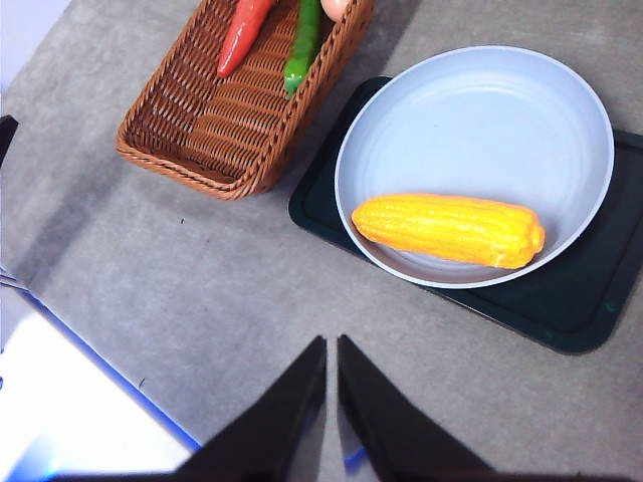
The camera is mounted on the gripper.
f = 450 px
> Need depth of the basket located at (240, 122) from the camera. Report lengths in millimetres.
462 mm
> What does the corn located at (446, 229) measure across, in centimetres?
4.4 cm
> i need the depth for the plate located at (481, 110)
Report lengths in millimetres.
366 mm
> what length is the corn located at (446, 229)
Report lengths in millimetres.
134 mm
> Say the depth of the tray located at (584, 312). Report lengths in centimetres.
29.0 cm
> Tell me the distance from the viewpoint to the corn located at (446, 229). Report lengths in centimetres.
30.4 cm
